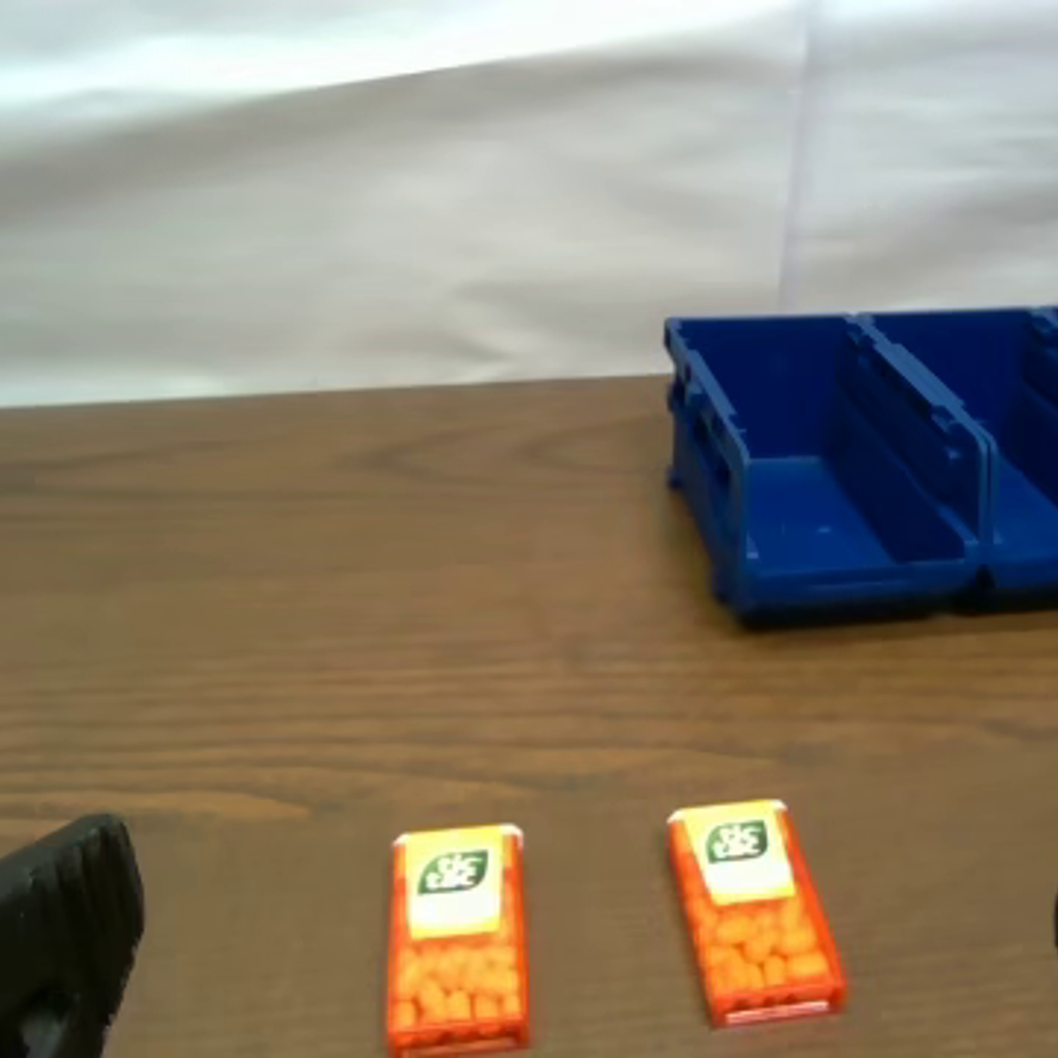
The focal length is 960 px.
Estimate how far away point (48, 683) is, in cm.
36.8
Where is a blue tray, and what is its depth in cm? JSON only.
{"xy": [930, 456], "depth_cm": 40.1}
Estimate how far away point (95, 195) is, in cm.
53.2
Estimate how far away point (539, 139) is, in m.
0.536
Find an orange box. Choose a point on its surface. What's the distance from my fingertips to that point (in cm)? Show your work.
Where the fingertips would meet: pixel (581, 884), depth ≈ 9.6 cm
Orange box: pixel (753, 906), depth ≈ 27.1 cm
Forward = object depth - fingertip depth = 27.1 - 9.6 = 17.5 cm
Right of the fingertips ≈ 5.0 cm
Down from the fingertips ≈ 7.1 cm
Straight-line distance = √(forward² + right² + down²) = √(17.5² + 5.0² + 7.1²) = 19.5 cm
